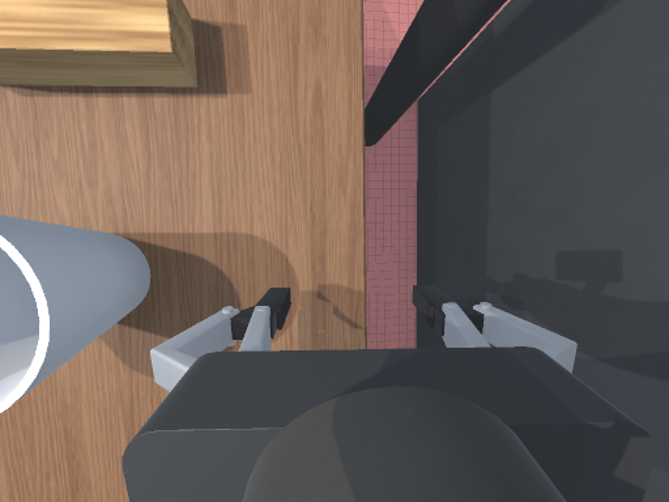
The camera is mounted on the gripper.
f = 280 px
Could you estimate how far the cup at pixel (65, 296) is from the camera? Reply in plain English.
Its depth is about 101 mm.
please estimate depth for the spot at pixel (633, 175)
Reply in plain English.
It's about 329 mm away.
Does the spot at pixel (92, 140) sit beyond the 90 mm mark from the camera? Write 1 for yes and 0 for no.
1
what is distance of the block at pixel (97, 43) to the camera
Reply in plain English.
Around 132 mm.
how far the block at pixel (97, 43) from the spot at pixel (633, 175)
Reply in plain English.
Somewhere around 508 mm.
What's the distance from my viewpoint to the spot at pixel (512, 294)? Reply in plain English.
Roughly 523 mm from the viewpoint.
Work out how far the spot at pixel (190, 249) is from the camera's viewpoint. Reply in plain English.
About 179 mm from the camera.
Camera-wise, the spot at pixel (56, 103) or the spot at pixel (371, 170), which is closer? Reply in plain English.
I'd say the spot at pixel (56, 103).
